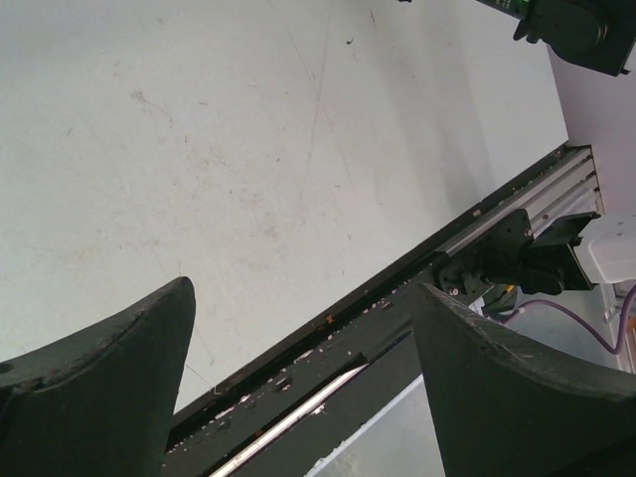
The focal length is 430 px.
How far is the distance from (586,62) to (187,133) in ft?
1.089

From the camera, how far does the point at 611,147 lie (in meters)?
0.709

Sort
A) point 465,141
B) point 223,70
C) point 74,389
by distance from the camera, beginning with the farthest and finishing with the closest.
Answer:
point 465,141, point 223,70, point 74,389

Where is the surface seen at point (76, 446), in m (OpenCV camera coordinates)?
(-0.043, 0.037, 0.073)

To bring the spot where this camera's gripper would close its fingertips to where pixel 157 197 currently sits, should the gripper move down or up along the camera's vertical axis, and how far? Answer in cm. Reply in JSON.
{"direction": "up", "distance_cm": 5.5}

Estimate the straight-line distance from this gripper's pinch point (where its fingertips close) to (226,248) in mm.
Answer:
271

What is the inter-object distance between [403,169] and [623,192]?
45.8 cm

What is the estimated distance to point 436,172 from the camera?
551mm

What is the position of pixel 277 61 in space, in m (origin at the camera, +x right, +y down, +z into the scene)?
(-0.041, -0.179, 0.429)

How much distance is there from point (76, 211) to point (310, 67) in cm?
26.9

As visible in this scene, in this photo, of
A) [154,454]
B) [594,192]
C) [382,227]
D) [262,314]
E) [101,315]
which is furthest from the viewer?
[594,192]

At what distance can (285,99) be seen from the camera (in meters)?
0.435

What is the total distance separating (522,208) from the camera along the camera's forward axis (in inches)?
25.34

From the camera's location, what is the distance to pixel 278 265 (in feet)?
1.438

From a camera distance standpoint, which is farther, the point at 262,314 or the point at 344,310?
the point at 344,310

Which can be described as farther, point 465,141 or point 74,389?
point 465,141

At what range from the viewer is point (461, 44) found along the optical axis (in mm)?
564

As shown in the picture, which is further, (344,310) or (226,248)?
(344,310)

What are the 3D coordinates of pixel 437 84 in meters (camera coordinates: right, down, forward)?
(0.151, -0.194, 0.545)

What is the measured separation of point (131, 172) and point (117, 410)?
1.020 feet

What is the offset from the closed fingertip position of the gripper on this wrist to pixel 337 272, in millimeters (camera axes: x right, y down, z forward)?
(27, 20, 327)

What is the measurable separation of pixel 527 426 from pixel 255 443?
41.0 cm

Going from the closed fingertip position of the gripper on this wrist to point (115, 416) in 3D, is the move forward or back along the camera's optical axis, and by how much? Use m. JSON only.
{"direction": "back", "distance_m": 0.061}

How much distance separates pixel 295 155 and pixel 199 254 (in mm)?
142

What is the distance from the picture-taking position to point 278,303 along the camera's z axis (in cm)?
44.0

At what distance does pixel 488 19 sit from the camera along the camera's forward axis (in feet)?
1.935

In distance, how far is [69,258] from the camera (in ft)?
1.110
